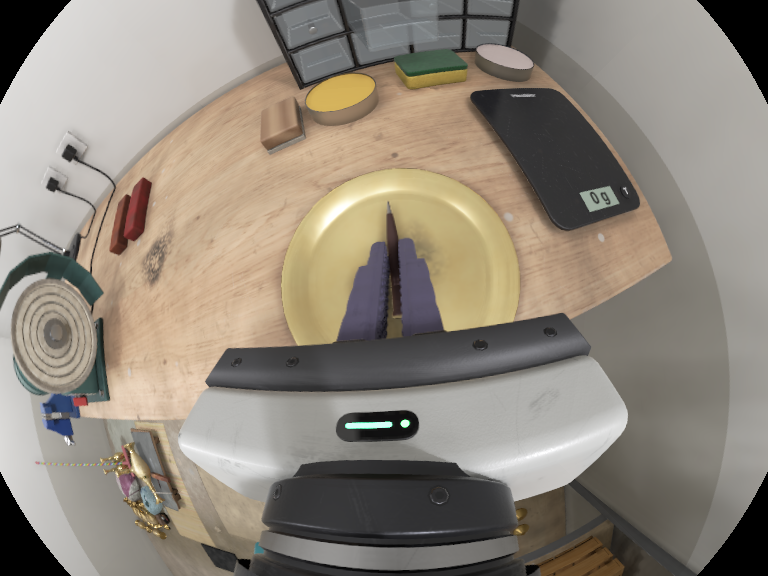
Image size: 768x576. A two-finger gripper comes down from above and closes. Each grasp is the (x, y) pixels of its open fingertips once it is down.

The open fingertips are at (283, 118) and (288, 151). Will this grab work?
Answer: No

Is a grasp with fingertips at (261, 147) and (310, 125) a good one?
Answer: Yes

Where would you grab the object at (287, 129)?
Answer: [[258, 140], [314, 121]]

